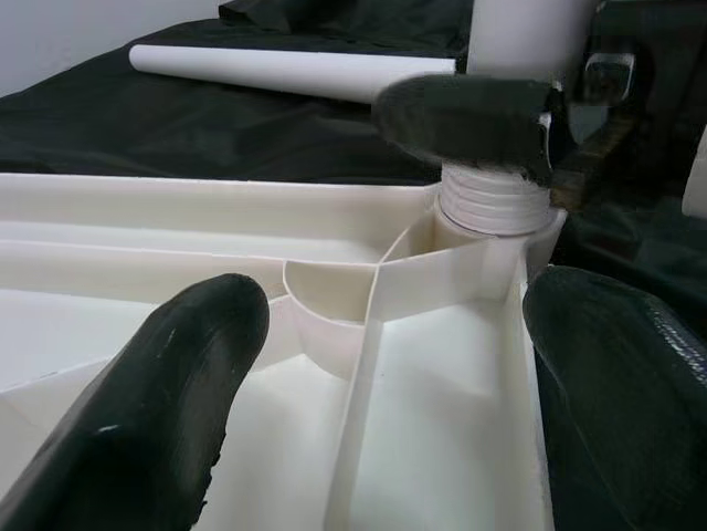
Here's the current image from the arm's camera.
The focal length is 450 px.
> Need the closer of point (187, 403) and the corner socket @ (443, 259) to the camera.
Point (187, 403), I think.
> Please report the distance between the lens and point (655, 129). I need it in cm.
11.5 cm or so.
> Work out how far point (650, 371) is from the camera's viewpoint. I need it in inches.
Depth: 2.5 in.
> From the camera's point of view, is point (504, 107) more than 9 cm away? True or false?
true
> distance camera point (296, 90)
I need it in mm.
That's 350 mm.
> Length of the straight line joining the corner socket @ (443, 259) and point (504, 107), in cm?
Looks like 7.2 cm.
